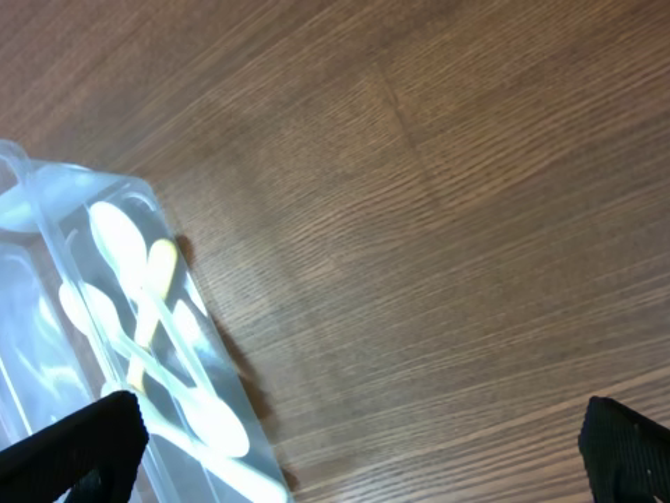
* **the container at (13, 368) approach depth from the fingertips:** 23.6 cm.
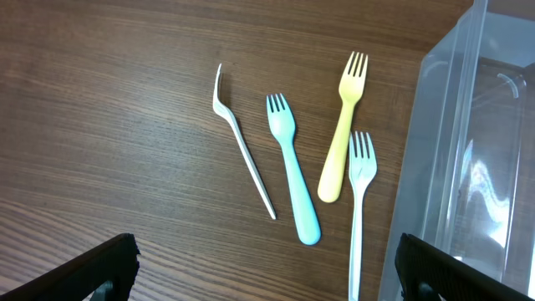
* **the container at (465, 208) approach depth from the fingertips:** 14.6 cm.
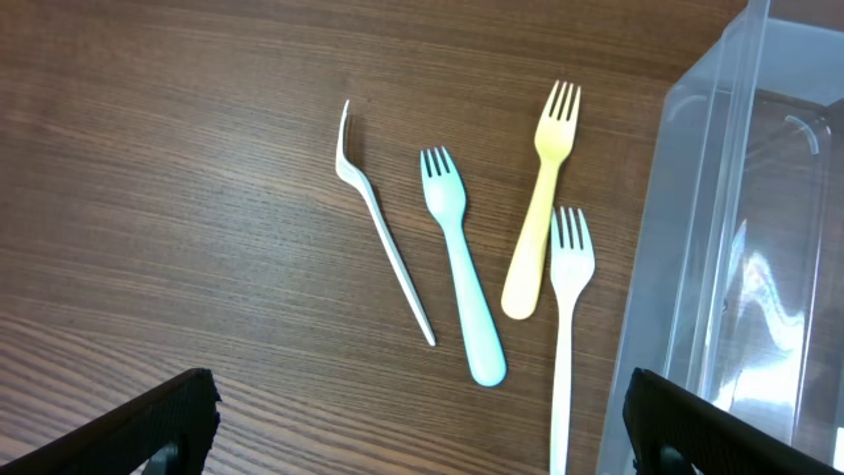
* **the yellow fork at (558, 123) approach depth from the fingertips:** 22.1 cm.
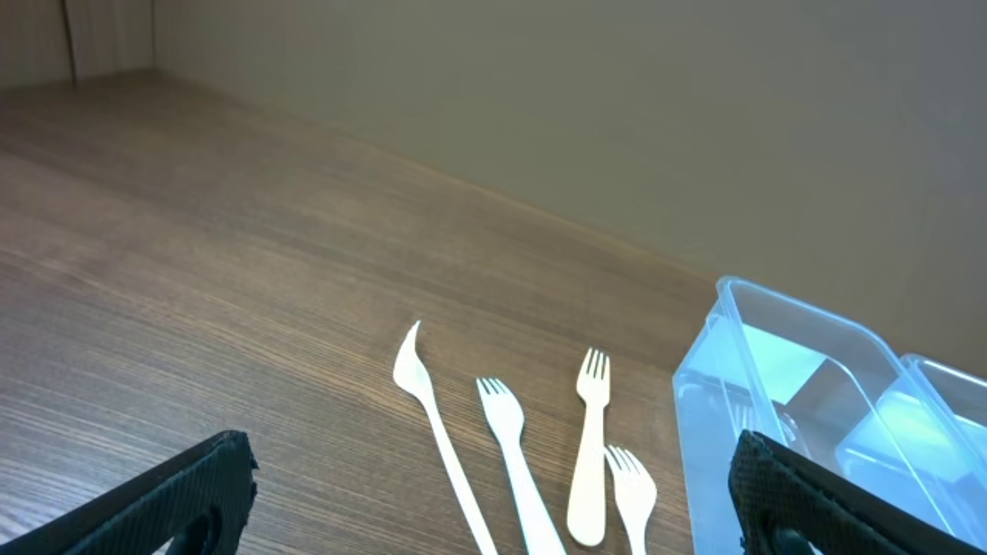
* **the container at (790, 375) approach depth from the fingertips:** 25.7 cm.
